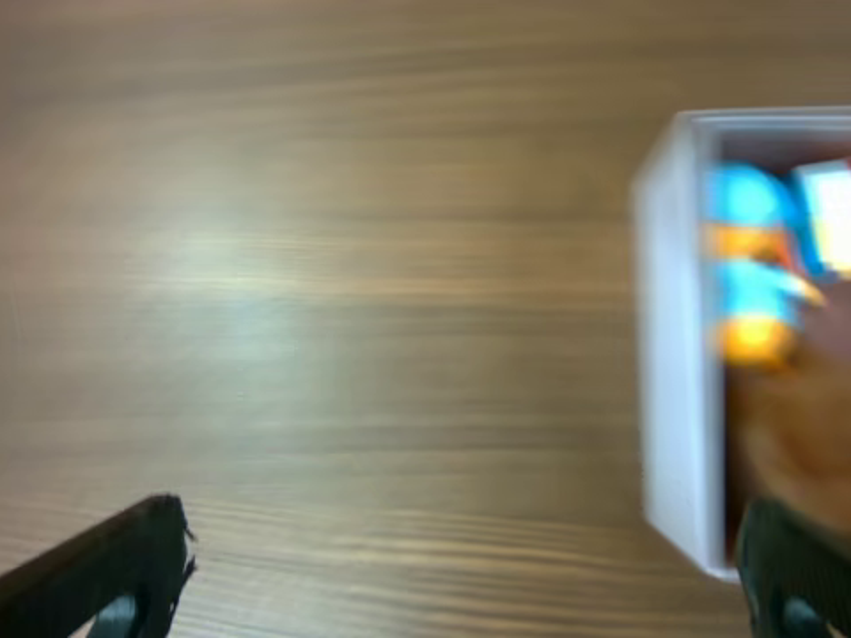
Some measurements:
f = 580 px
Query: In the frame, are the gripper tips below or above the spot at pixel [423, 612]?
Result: above
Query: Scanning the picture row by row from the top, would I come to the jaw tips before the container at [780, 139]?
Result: no
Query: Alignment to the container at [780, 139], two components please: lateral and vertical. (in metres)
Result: right by 0.144, up by 0.032
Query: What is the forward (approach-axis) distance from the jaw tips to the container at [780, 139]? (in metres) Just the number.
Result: 0.201
